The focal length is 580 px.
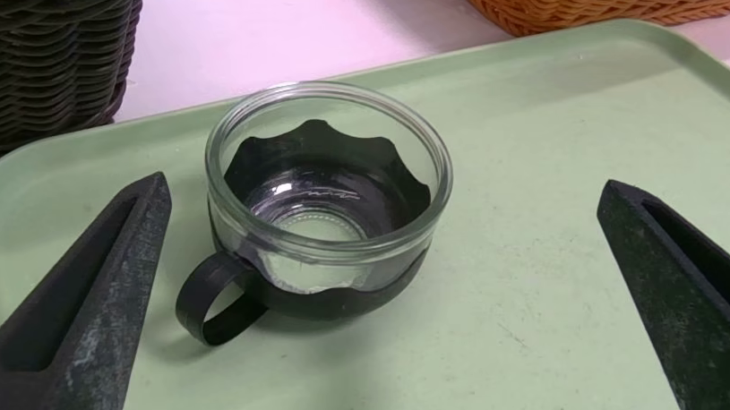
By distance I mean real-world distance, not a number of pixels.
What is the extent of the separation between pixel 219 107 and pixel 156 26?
9.4 centimetres

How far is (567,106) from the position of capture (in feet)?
1.008

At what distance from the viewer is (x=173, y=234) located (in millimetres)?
214

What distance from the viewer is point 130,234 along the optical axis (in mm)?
96

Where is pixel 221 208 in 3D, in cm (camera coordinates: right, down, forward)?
(-4.2, 0.1, 16.8)

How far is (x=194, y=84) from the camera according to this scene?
0.279 metres

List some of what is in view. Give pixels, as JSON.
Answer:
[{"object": "small clear glass cup", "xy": [329, 200]}]

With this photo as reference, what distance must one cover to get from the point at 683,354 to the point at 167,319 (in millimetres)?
153

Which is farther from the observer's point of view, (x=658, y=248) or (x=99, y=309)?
(x=658, y=248)

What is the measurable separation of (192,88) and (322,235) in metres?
0.116

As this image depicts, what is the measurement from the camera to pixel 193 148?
0.245m

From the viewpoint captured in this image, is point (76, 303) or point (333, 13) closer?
point (76, 303)

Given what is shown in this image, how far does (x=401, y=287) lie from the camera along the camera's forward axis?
0.648 feet

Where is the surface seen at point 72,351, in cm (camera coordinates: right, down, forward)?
(-3.8, 1.9, 7.3)

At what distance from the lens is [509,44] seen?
31.8cm

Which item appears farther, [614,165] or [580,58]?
[580,58]

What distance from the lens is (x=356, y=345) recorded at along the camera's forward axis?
0.198 m

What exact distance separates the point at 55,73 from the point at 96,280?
0.134m
